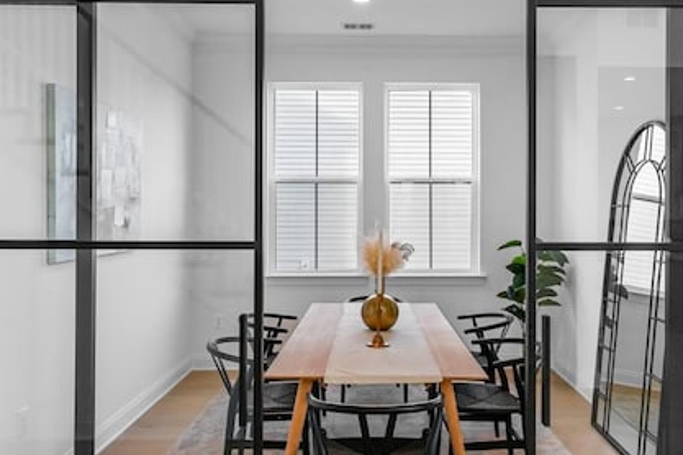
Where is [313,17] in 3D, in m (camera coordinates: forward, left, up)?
(5.22, 0.20, 1.52)

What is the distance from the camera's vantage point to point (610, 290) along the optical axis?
5.61ft

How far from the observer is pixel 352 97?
5.99 metres

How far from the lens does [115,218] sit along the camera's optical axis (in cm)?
173

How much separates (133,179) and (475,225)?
4639 mm

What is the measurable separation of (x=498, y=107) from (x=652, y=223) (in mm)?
4404

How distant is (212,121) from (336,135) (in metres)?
4.30

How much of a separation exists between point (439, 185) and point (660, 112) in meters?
4.42

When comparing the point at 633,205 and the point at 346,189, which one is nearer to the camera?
the point at 633,205

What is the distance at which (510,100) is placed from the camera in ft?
19.5

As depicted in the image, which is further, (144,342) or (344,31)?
(344,31)

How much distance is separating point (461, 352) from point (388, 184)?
3.05m

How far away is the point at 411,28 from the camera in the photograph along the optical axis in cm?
559

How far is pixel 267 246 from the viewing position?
5958 mm

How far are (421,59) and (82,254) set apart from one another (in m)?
4.61

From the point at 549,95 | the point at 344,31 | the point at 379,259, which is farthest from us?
the point at 344,31

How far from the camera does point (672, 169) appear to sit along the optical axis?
169 centimetres

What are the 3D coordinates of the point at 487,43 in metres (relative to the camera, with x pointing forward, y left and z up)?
(5.85, -1.19, 1.51)

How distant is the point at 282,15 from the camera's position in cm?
517

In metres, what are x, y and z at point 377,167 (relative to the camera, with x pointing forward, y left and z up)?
(6.02, -0.30, 0.50)

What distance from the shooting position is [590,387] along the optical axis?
5.67 ft

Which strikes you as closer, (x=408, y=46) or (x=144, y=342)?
(x=144, y=342)

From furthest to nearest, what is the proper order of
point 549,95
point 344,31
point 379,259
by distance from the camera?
point 344,31
point 379,259
point 549,95
